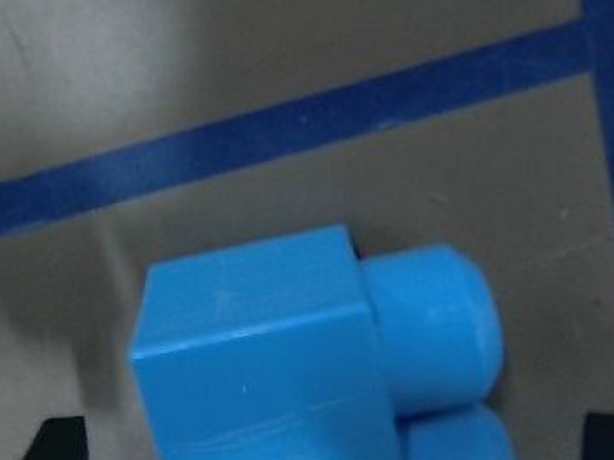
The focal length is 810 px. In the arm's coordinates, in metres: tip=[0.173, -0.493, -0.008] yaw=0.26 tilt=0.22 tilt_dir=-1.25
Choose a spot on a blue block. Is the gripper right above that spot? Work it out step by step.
Blue block: pixel (289, 355)
Going straight down, the gripper lands at: (337, 418)
Offset right in the image ≈ -0.011 m
Offset up in the image ≈ 0.038 m
Image right, in the arm's axes = (cos(yaw), sin(yaw)) = (cos(0.26), sin(0.26)) = (0.966, 0.257)
Image up, in the arm's axes = (-sin(yaw), cos(yaw)) = (-0.257, 0.966)
Move = offset right * image right + offset up * image up = -0.011 * (0.966, 0.257) + 0.038 * (-0.257, 0.966) = (-0.020, 0.034) m
Goal = tip + move = (0.173, -0.493) + (-0.020, 0.034) = (0.153, -0.459) m
Length of the move = sqrt((-0.020)^2 + 0.034^2) = 0.039 m
Lined up (within 0.02 m)? 0.039 >= 0.02, so no
